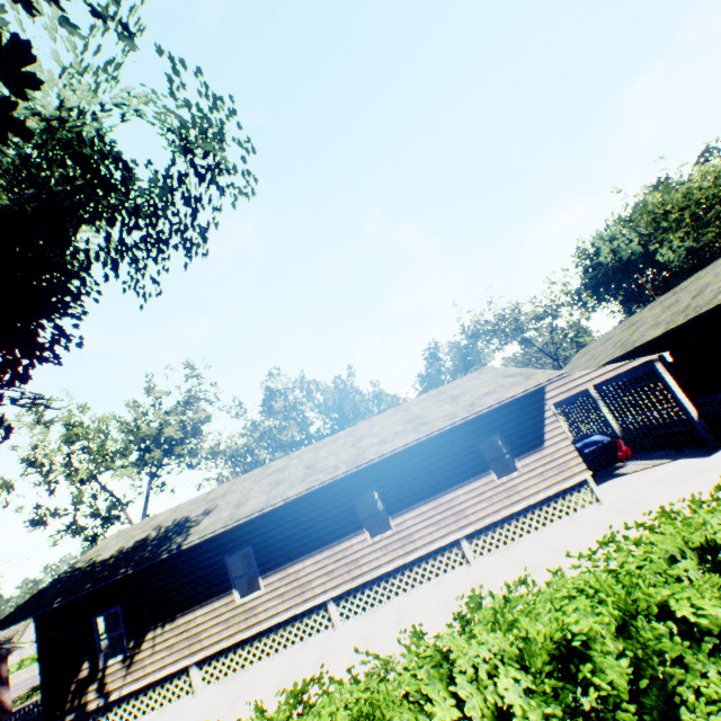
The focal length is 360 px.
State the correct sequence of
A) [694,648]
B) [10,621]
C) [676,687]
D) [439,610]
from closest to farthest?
1. [676,687]
2. [694,648]
3. [439,610]
4. [10,621]

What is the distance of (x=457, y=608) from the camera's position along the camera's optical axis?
9.54 m

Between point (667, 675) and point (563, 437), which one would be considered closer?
point (667, 675)

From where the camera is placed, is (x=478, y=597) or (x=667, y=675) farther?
(x=478, y=597)

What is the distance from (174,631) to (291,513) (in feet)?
17.8

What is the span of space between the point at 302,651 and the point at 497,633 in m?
11.2

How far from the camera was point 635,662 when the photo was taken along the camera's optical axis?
2.88 m

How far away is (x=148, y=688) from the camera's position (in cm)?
1206

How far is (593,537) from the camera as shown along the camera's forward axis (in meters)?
10.1

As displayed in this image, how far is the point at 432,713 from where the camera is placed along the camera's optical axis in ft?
9.21

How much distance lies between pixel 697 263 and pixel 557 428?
8700 centimetres

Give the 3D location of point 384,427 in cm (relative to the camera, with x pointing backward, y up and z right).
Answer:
(-1587, -295, 107)

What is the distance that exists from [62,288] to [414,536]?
13487 millimetres

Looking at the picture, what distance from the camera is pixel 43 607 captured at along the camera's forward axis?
463 inches

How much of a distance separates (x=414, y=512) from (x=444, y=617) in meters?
3.75

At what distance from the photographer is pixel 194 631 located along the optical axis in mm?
12359

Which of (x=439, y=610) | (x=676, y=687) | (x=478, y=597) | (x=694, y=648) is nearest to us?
(x=676, y=687)

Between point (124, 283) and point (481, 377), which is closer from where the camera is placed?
point (124, 283)

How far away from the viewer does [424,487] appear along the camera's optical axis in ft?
43.0

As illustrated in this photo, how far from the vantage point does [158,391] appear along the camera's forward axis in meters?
27.7

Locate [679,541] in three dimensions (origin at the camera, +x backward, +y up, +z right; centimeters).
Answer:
(-326, -164, 289)

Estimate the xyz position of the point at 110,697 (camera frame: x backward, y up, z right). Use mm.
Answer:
(-11898, -11136, -8236)

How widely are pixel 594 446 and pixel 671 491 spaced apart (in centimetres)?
577
